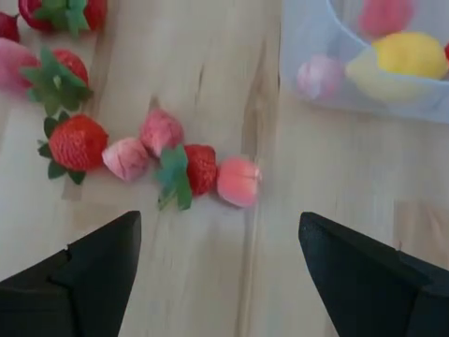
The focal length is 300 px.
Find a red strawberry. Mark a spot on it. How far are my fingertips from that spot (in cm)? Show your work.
Where the fingertips would meet: at (222, 224), depth ~ 11.0 cm
Red strawberry: at (201, 153), depth ~ 17.5 cm
Forward = object depth - fingertip depth = 17.5 - 11.0 = 6.5 cm
Right of the fingertips ~ -0.6 cm
Down from the fingertips ~ -2.9 cm
Straight-line distance = sqrt(forward**2 + right**2 + down**2) = sqrt(6.5**2 + (-0.6)**2 + (-2.9)**2) = 7.1 cm
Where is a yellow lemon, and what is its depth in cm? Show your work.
Location: (407, 52)
Edges: (377, 41), (423, 93)
Apparent span = sqrt((423 - 377)**2 + (93 - 41)**2) = 69 px
Actual span ~ 4.3 cm
Depth = focal length * actual span / apparent span = 300 * 4.3 / 69 = 18.7 cm
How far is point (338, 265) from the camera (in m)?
0.083
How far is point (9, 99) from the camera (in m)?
0.196
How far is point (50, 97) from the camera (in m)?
0.178
